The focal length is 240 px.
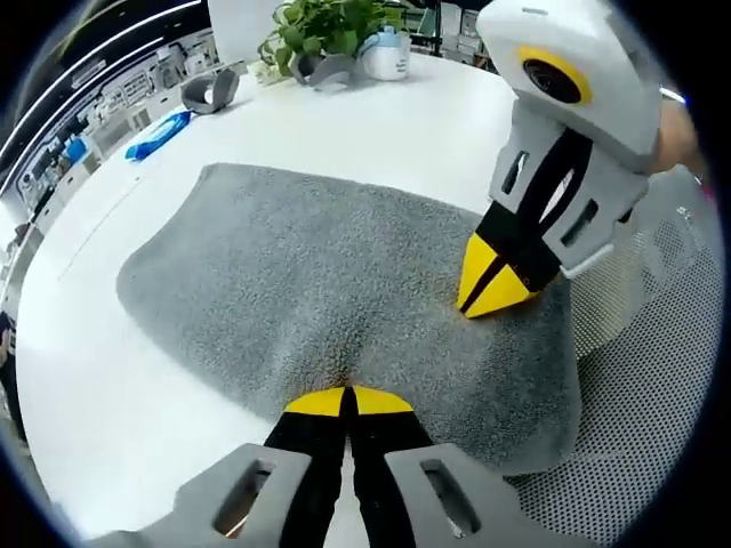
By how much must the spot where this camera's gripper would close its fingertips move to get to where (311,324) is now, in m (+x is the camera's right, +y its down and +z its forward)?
(-0.023, -0.024, 0.009)

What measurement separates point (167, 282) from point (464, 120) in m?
0.463

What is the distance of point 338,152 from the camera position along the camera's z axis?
0.245 m

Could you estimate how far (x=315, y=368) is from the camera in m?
0.122

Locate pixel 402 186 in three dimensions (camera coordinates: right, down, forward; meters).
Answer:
(0.043, -0.085, 0.212)

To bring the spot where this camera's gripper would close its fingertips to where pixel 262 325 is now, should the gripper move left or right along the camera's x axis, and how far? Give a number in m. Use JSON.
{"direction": "left", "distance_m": 0.054}

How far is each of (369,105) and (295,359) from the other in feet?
1.311

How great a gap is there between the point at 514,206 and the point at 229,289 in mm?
179

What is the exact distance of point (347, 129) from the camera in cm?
27.9

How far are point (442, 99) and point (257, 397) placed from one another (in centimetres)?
55.9

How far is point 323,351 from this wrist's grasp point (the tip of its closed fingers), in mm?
19

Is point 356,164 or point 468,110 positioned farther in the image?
point 468,110

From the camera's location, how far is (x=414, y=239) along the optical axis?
158 millimetres

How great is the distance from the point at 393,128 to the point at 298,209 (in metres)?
0.209

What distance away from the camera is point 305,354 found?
0.411 feet

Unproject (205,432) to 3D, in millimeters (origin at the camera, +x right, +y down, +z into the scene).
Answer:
(-95, 97, 107)

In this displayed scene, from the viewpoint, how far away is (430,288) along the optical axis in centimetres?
14.2

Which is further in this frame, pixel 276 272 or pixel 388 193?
pixel 388 193

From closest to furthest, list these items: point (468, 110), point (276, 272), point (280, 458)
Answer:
point (280, 458)
point (276, 272)
point (468, 110)

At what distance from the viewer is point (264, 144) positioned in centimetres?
26.7

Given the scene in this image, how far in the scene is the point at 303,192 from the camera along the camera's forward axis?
0.599 ft

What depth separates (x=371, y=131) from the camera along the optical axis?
27.4 cm

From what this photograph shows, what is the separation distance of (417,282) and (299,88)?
54.8 centimetres

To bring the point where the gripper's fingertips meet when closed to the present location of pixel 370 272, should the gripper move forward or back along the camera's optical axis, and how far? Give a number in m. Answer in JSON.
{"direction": "forward", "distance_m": 0.024}

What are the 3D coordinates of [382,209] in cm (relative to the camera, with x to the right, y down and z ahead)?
(1.9, -5.0, 17.1)

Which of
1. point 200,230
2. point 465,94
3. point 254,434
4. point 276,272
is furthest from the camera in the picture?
point 465,94

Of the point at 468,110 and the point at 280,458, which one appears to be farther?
the point at 468,110
